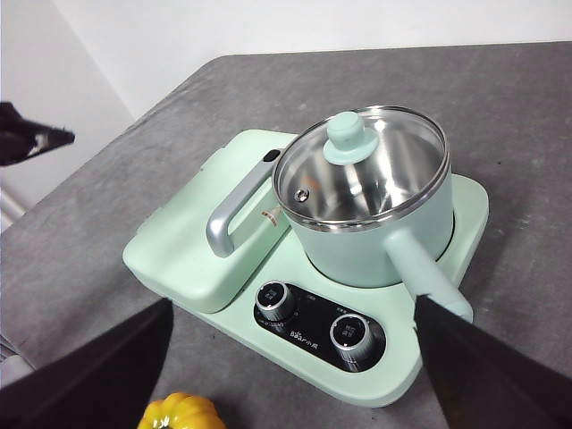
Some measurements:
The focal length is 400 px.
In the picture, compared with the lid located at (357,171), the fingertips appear lower.
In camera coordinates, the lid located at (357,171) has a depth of 346 mm.
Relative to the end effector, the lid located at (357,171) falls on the right.
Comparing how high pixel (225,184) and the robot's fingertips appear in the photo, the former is higher.
